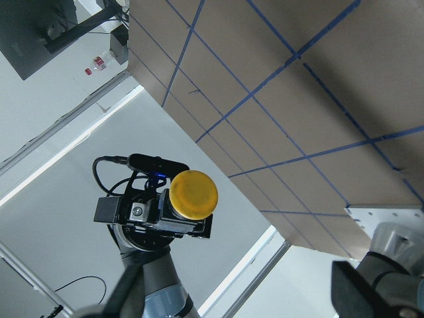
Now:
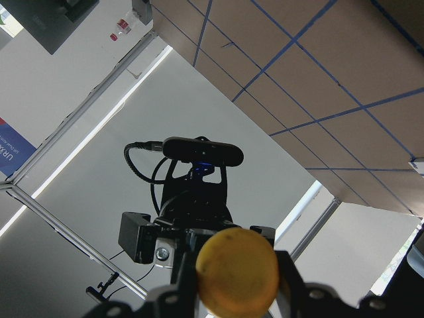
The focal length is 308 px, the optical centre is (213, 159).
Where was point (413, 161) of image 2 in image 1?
[347, 207]
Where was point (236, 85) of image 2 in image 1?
[200, 127]
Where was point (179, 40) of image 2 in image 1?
[150, 81]
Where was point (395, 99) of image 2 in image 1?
[331, 151]
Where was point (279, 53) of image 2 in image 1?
[238, 104]
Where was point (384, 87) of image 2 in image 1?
[322, 141]
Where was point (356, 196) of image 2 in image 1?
[303, 239]
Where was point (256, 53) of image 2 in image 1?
[219, 102]
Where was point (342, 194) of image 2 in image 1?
[292, 237]
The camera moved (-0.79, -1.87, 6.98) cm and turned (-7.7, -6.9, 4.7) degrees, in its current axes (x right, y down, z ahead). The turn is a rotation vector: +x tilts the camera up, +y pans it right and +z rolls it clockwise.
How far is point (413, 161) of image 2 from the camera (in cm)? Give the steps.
In image 1: (347, 207)
Lens distortion: small
Without the rotation = (347, 207) rotated by (7.7, 6.9, -4.7) degrees = (394, 154)
Parallax in x = 394 - 413 = -19 px
Pixels from centre = 394 - 213 = 181 px
Depth = (focal length * move right - pixels from centre * move ahead) / parallax = (308 * (-0.79) - 181 * 6.98) / (-19) = (-243.32 - 1263.38) / (-19) = -1506.7 / (-19) = 79.3 cm
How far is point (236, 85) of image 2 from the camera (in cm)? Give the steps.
In image 1: (200, 127)
Lens distortion: small
Without the rotation = (200, 127) rotated by (7.7, 6.9, -4.7) degrees = (233, 84)
Parallax in x = 233 - 236 = -3 px, too small to triangulate
Depth by eye: about 122.9 cm
